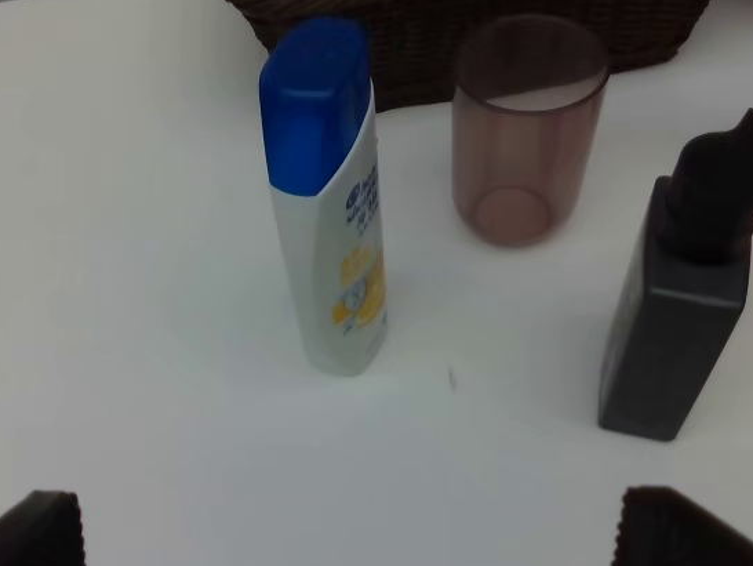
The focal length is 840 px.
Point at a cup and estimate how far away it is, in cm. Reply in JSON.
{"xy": [524, 127], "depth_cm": 37.6}
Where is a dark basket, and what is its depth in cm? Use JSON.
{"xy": [433, 18], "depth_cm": 46.4}
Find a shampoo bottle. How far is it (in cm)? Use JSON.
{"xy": [330, 236], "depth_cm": 33.6}
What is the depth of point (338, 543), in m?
0.374
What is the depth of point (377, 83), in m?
0.501
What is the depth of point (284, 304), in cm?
45.1
